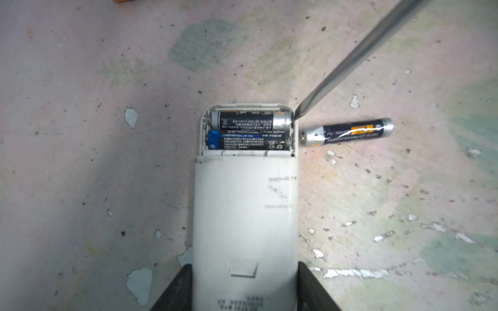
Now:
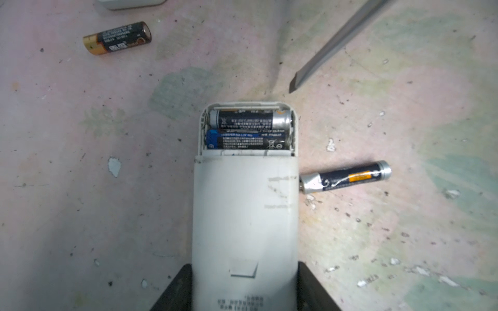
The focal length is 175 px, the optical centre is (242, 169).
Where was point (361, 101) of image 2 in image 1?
[388, 58]
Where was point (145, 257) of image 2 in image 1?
[159, 208]
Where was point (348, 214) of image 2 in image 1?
[368, 171]
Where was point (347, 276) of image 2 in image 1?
[364, 231]
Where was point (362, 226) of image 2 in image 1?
[382, 183]
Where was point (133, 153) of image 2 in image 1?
[151, 104]
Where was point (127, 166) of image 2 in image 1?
[145, 117]
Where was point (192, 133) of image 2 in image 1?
[213, 86]
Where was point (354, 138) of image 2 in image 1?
[378, 95]
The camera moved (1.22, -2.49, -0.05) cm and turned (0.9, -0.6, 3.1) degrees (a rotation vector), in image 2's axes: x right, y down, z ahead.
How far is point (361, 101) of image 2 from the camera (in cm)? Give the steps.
In image 1: (388, 58)
Lens distortion: small, but non-square pixels can throw off triangulation
Estimated depth ≈ 9.8 cm
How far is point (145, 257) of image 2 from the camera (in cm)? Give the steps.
In image 1: (159, 208)
Lens distortion: small, but non-square pixels can throw off triangulation
Estimated depth ≈ 11.1 cm
